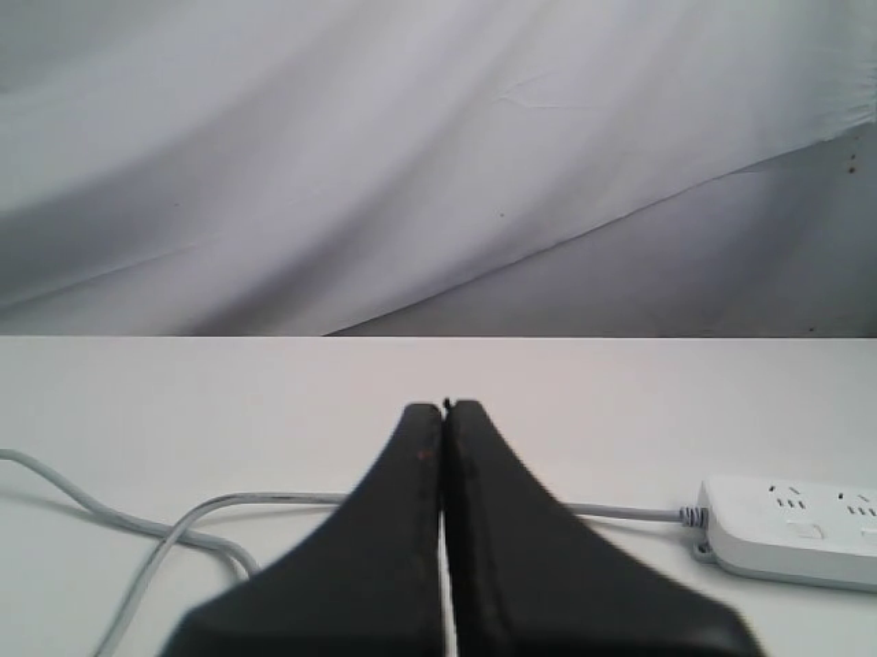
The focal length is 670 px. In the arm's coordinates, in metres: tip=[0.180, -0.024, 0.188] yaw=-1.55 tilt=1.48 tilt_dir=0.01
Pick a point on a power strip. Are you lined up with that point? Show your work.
Power strip: pixel (799, 533)
Going straight down, the gripper lands: below the image
Offset right in the image ≈ 0.223 m
Offset up in the image ≈ 0.204 m
Image right, in the arm's axes = (cos(yaw), sin(yaw)) = (cos(-1.55), sin(-1.55)) = (0.021, -1.000)
Image up, in the arm's axes = (-sin(yaw), cos(yaw)) = (1.000, 0.021)
Move = offset right · image right + offset up · image up = 0.223 · (0.021, -1.000) + 0.204 · (1.000, 0.021) = (0.209, -0.219) m
Target = tip + move = (0.180, -0.024) + (0.209, -0.219) = (0.389, -0.243) m
Length of the move = √(0.209² + (-0.219)²) = 0.303 m
Lined up (within 0.02 m)? 0.303 ≥ 0.02, so no
